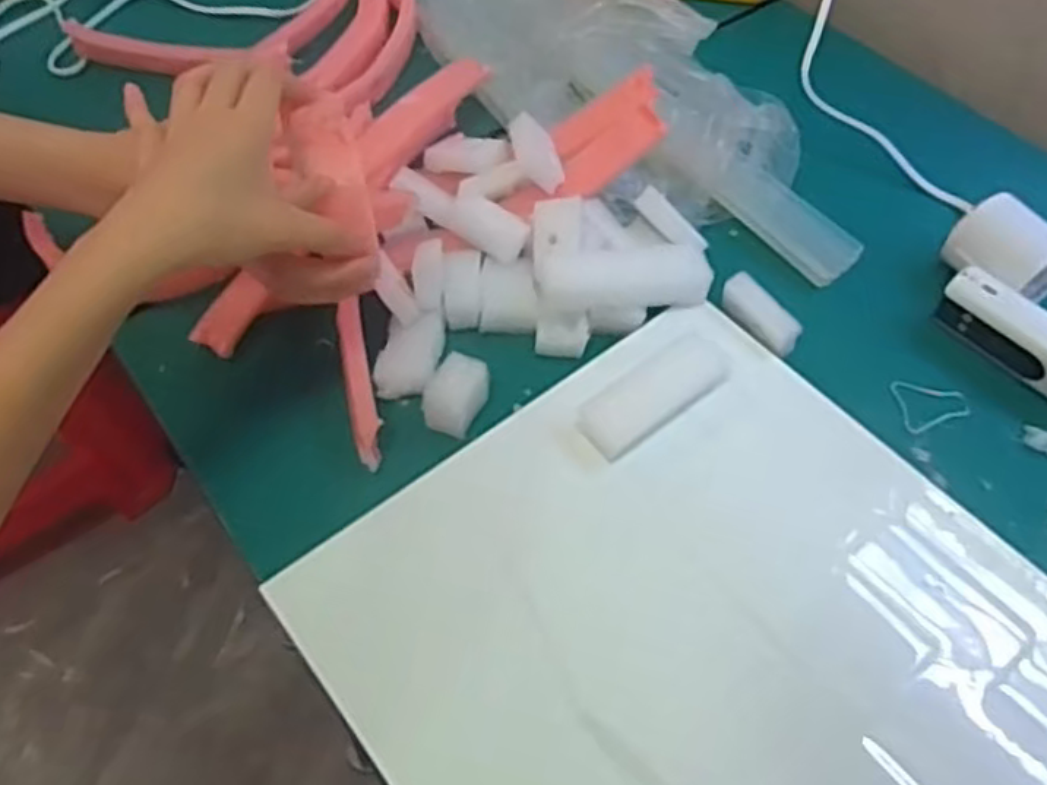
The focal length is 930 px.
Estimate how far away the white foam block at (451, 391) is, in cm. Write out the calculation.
Edge pixels: (476, 358), (436, 433)
True span ≈ 4.6 cm
Apparent span = √((476 − 436)² + (433 − 358)²) = 85 px
Distance = focal length × true span / apparent span = 930 × 4.6 / 85 = 50.3 cm
